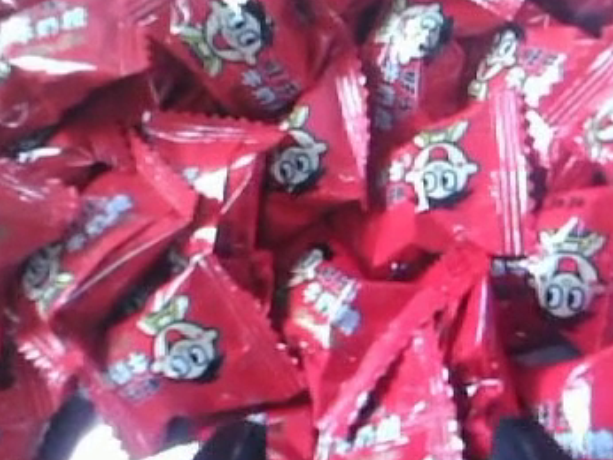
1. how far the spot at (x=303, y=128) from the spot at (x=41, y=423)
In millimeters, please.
78 millimeters
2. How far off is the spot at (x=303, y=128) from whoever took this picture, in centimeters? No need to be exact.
16 centimeters
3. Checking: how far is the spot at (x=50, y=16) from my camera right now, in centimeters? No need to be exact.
16 centimeters
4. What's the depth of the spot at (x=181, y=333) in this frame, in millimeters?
157 millimeters
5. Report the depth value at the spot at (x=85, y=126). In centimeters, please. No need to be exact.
17 centimeters
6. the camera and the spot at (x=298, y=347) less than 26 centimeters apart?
yes
